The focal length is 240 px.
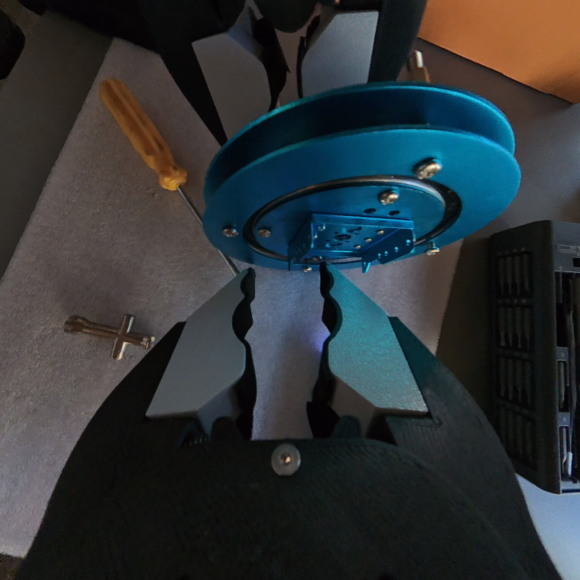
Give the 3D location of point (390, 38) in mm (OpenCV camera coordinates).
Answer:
(33, -83, 80)

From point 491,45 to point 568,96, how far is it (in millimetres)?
91

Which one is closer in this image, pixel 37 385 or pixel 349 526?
pixel 349 526

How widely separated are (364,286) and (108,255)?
6.69 inches

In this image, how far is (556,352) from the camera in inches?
5.94

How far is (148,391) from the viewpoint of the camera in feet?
0.222

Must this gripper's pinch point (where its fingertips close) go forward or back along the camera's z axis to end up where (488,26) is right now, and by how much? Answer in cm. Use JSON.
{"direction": "forward", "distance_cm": 2.7}

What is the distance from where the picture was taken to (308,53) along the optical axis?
8.5 centimetres

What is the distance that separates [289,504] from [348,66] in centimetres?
12.8

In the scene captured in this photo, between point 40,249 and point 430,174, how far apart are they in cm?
20.5

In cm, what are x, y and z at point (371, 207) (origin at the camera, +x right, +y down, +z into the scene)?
(2.7, -2.8, 8.1)

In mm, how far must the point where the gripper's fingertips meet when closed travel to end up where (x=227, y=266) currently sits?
41

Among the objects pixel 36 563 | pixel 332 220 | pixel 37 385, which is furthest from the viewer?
pixel 37 385

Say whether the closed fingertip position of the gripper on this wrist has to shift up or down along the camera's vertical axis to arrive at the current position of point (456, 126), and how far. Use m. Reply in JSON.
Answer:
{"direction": "up", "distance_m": 0.028}

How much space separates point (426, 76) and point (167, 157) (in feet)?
0.459

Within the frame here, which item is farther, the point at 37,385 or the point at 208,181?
the point at 37,385

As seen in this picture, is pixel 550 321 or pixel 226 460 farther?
pixel 550 321

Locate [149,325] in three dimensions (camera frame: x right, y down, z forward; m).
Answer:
(-0.088, 0.022, 0.152)

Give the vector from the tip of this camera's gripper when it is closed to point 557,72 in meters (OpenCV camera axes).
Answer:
(0.218, -0.163, 0.043)

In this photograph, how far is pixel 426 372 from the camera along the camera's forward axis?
0.073 meters

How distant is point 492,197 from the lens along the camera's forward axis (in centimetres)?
7.9

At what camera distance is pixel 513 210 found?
0.661 feet

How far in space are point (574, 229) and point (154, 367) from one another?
25.2cm

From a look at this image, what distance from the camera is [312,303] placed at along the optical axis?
6.62 inches

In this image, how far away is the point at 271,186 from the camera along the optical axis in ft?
0.228

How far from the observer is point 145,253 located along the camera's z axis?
15.5cm

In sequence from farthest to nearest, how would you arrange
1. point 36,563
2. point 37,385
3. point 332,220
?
point 37,385 > point 332,220 > point 36,563
